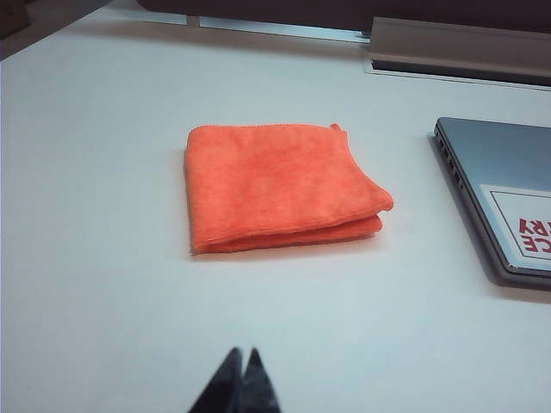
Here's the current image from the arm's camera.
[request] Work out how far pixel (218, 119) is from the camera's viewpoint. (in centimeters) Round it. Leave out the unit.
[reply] 44
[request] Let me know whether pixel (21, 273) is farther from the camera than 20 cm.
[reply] yes
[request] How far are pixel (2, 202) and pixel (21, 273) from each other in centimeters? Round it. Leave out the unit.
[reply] 9
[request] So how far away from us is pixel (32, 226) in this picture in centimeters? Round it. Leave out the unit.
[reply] 29
